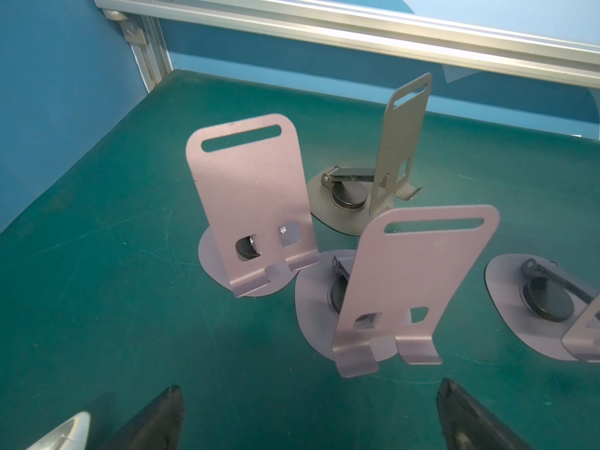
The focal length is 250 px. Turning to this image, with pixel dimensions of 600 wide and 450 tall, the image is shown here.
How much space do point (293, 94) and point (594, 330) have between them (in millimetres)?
366

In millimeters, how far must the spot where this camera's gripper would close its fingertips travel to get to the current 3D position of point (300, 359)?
64

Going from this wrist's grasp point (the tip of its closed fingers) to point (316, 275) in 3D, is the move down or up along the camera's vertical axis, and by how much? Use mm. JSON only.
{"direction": "up", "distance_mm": 23}

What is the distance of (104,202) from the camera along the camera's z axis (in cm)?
22.0

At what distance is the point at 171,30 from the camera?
351 millimetres

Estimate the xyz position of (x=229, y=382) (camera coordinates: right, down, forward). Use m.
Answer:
(-0.041, 0.086, 0.140)

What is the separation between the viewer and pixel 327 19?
0.942 feet

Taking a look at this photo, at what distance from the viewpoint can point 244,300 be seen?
172 mm

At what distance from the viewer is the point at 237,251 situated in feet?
0.48

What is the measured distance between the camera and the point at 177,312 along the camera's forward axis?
0.17m

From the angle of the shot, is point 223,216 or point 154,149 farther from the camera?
point 154,149

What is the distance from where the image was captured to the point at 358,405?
5.38 inches

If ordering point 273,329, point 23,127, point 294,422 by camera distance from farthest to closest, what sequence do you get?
point 23,127 → point 273,329 → point 294,422

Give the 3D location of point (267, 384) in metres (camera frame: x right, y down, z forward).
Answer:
(-0.019, 0.088, 0.141)

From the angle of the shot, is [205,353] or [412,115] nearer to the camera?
[205,353]

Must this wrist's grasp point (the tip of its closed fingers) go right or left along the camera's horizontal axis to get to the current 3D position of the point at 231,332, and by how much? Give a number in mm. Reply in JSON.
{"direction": "left", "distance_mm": 46}

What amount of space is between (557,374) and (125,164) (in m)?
0.38

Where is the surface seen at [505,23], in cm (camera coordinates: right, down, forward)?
(23.4, -21.2, 30.0)

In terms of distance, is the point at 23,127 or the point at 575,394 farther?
the point at 23,127

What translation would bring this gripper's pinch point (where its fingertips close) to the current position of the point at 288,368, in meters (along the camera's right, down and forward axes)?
(-0.009, 0.022, 0.058)

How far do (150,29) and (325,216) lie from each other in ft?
1.07

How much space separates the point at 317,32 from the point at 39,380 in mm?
351

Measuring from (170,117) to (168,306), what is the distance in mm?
222

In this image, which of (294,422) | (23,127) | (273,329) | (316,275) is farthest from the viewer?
(23,127)

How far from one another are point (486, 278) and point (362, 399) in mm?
138

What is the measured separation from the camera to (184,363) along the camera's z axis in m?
0.14

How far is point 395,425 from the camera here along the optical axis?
131 mm
